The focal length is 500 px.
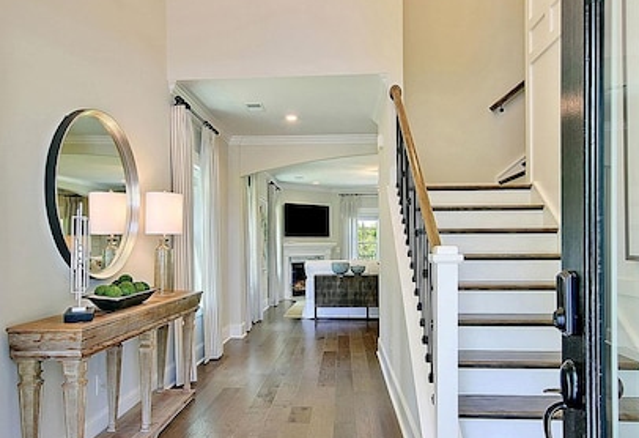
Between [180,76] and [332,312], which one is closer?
[180,76]

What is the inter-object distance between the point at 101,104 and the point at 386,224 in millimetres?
2347

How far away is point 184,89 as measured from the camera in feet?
15.0

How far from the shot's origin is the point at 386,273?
174 inches

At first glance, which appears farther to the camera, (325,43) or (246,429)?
(325,43)

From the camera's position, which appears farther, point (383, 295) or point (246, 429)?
point (383, 295)

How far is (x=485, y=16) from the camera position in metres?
5.43

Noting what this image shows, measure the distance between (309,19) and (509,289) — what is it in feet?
8.72

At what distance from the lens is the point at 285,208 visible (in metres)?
11.9

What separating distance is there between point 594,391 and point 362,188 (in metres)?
11.7

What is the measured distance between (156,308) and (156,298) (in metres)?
0.36

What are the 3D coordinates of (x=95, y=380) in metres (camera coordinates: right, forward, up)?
(-1.40, 3.08, -1.01)

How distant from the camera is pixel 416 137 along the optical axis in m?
5.52

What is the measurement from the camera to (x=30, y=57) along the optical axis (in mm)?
2520

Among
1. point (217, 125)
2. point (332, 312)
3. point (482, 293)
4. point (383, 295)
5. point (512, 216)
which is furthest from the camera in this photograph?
point (332, 312)

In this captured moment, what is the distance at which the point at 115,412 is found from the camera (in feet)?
10.3

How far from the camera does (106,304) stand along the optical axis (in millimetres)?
2671

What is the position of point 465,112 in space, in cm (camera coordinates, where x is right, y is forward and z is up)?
(154, 543, 111)

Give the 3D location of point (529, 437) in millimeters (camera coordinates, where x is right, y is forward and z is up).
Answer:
(1052, 2472, -1094)

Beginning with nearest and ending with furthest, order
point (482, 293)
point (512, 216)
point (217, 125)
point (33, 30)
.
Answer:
point (33, 30) → point (482, 293) → point (512, 216) → point (217, 125)

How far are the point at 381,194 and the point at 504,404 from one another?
2.42m

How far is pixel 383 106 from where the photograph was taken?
4626mm

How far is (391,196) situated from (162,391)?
2383 mm
